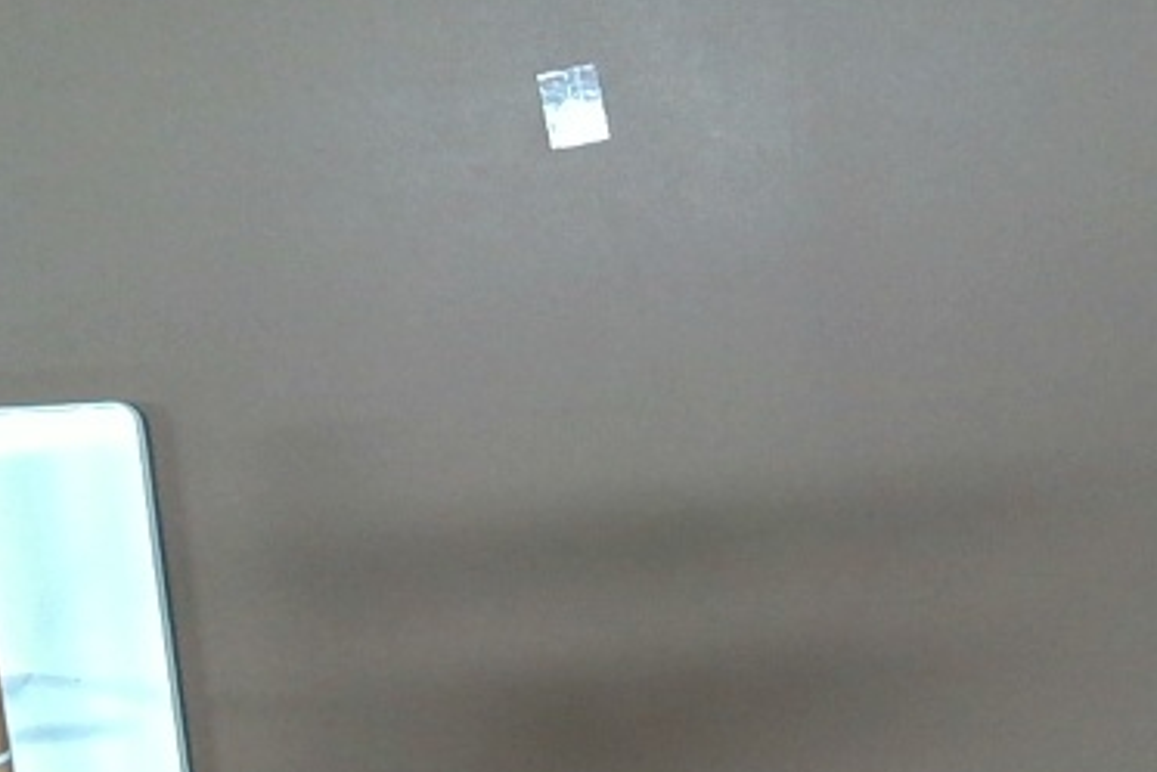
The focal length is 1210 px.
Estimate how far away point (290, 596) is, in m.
0.523
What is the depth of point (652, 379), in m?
0.505
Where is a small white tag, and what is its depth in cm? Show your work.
Pixel: (569, 91)
Endpoints: (566, 71), (580, 144)
Size in the image = sqrt((580 - 566)^2 + (144 - 71)^2) = 74 px
Real size ≈ 3.0 cm
Depth = focal length * real size / size in the image = 1210 * 3.0 / 74 = 49.1 cm
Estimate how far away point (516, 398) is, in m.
0.507
